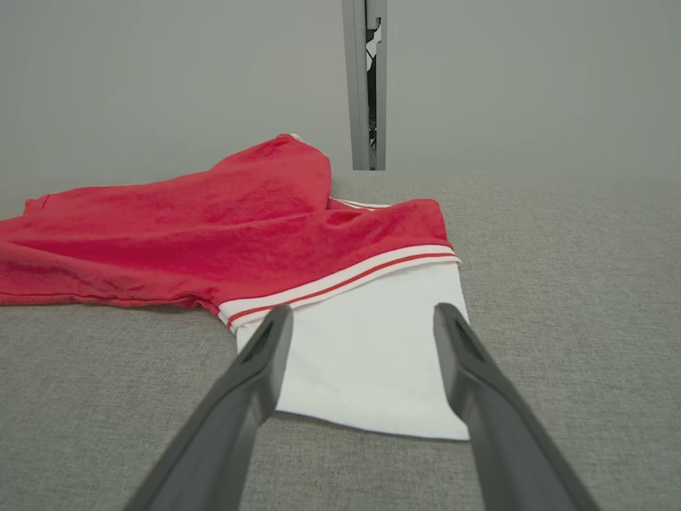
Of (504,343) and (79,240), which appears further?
(79,240)

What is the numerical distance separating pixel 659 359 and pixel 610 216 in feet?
0.558

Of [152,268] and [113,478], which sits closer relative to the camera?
[113,478]

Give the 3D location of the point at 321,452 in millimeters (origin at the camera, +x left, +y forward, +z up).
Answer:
(8, 146, -85)

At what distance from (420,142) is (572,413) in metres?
0.606

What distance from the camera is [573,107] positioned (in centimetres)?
59.7

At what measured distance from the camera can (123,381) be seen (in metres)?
0.181

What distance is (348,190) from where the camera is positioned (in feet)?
1.187

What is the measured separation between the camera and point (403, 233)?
0.246 metres

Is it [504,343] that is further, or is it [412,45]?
[412,45]

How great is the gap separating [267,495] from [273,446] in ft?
0.063

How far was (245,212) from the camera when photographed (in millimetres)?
284

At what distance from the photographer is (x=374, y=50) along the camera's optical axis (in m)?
0.616

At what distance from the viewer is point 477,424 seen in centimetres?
7.0

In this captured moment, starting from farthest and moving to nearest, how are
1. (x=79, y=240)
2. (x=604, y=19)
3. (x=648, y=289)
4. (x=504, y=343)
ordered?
(x=604, y=19) > (x=79, y=240) > (x=648, y=289) > (x=504, y=343)

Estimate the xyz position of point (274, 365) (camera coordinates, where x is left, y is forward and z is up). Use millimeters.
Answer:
(16, 83, -26)

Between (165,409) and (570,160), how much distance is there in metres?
0.746

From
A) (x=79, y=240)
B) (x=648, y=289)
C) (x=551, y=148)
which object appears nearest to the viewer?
(x=648, y=289)

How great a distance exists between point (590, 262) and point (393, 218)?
0.143 m

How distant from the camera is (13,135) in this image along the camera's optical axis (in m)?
0.788

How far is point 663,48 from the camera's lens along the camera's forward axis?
0.527 m

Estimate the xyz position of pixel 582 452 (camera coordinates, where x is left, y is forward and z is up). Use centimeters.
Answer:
(-10.4, 13.6, -8.4)

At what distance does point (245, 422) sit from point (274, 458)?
0.311 feet
